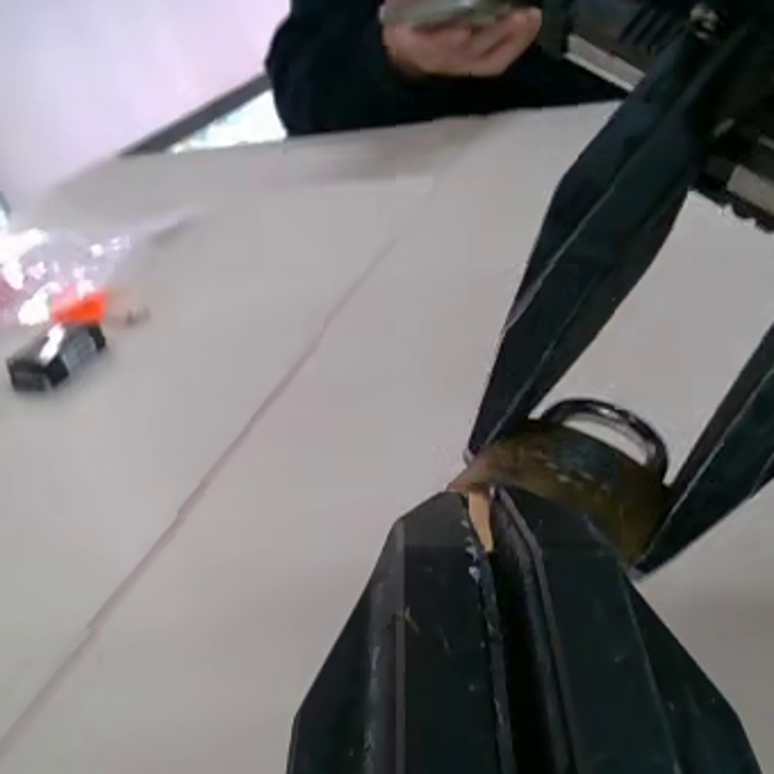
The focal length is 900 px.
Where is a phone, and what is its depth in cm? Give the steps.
Pixel: (479, 7)
Edges: (380, 10), (517, 5)
Apparent size = sqrt((517 - 380)^2 + (10 - 5)^2) = 137 px
True size: about 10.3 cm
Depth = focal length * true size / apparent size = 900 * 10.3 / 137 = 67.7 cm
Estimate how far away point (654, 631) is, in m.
0.07
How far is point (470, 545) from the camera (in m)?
0.08
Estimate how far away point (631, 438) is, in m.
0.12
